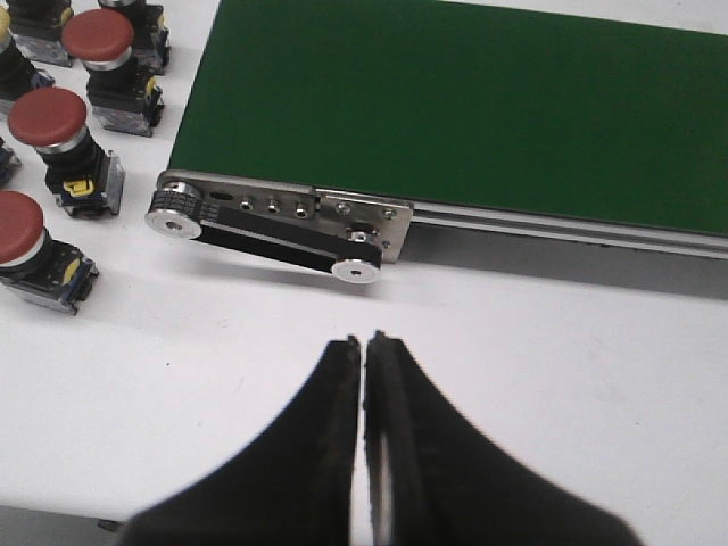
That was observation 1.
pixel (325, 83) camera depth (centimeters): 31.5
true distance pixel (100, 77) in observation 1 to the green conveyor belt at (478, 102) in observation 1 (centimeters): 22.0
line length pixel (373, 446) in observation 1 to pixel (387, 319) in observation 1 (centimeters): 22.4
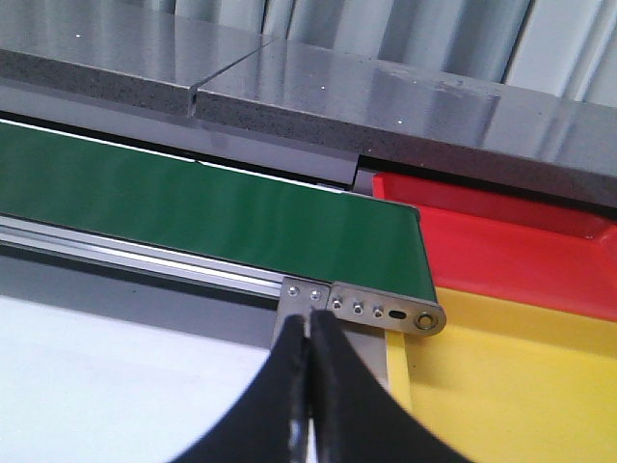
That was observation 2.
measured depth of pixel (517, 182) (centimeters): 60.5
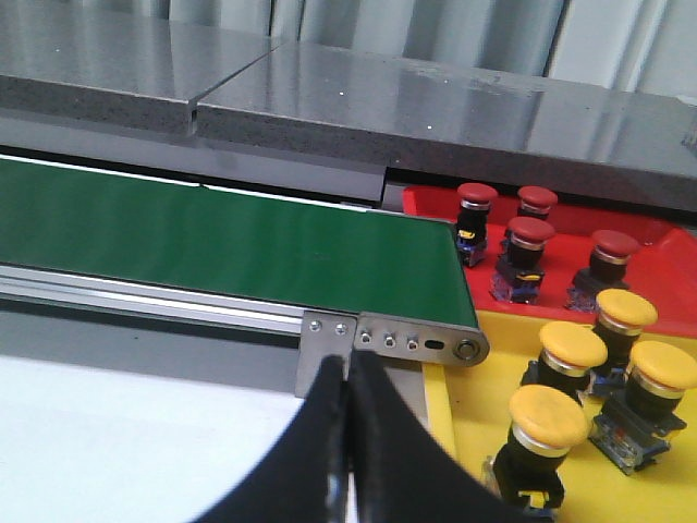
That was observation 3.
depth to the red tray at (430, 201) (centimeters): 62.6
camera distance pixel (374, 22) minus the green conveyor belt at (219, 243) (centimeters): 82.5
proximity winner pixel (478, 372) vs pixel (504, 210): pixel (478, 372)
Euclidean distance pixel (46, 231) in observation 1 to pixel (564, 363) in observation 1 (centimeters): 28.5
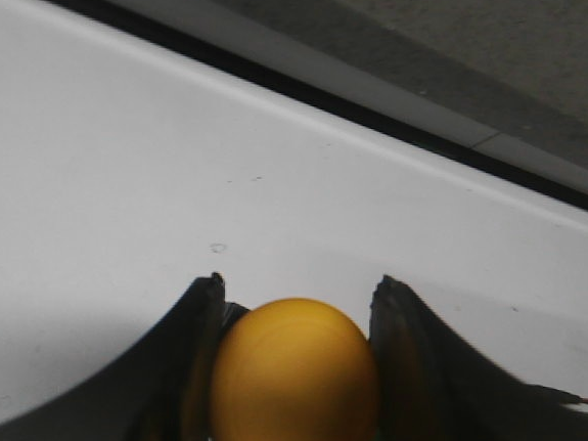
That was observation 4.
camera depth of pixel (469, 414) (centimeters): 7.1
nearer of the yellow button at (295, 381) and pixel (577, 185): yellow button at (295, 381)
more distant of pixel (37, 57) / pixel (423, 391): pixel (37, 57)
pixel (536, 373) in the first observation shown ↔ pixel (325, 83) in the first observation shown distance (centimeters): 20.3
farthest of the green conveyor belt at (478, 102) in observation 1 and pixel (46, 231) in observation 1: green conveyor belt at (478, 102) in observation 1
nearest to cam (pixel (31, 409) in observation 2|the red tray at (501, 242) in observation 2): pixel (31, 409) in observation 2
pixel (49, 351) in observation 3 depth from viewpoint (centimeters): 35.8
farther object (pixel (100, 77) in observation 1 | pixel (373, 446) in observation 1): pixel (100, 77) in observation 1
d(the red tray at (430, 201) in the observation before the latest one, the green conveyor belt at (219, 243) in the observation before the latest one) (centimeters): 31.7
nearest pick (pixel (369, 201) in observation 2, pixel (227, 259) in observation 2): pixel (227, 259) in observation 2
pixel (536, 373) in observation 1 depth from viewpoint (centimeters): 32.0
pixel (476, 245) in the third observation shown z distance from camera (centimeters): 52.1
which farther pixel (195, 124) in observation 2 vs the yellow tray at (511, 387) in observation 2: pixel (195, 124) in observation 2
